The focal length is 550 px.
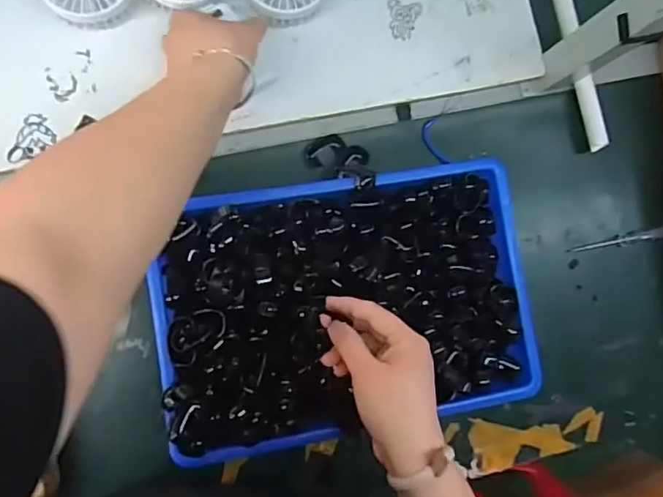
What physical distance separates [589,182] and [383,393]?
39.6 cm

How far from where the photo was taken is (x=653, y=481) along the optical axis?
4.278 feet

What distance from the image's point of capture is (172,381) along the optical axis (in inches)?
20.41

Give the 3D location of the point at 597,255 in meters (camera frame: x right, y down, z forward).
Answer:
(0.307, 0.006, 0.638)

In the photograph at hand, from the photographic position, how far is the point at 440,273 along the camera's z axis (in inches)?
22.39

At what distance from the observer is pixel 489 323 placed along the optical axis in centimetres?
56.3

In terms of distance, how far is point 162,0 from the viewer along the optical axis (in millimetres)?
515

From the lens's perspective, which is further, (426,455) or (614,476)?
(614,476)

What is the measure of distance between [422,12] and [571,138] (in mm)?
228

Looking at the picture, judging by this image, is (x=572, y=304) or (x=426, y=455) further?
(x=572, y=304)

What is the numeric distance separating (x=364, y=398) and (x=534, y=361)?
232mm

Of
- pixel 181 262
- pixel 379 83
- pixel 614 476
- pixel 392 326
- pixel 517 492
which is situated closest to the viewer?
pixel 392 326

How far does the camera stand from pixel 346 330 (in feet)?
1.502

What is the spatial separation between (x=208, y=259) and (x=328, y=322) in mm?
139

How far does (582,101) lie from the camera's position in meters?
0.627

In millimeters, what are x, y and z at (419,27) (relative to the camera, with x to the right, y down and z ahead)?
(97, -244, 595)

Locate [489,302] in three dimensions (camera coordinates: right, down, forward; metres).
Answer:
(0.159, 0.053, 0.561)

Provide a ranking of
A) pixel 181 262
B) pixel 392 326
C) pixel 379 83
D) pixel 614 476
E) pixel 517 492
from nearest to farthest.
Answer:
pixel 392 326 → pixel 181 262 → pixel 379 83 → pixel 614 476 → pixel 517 492

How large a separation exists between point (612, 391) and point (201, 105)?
21.59 inches

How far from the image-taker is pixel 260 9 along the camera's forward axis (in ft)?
1.757

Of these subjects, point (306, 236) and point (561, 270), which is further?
point (561, 270)

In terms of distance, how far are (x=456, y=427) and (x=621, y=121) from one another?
16.03 inches

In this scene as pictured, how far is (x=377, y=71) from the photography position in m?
0.593
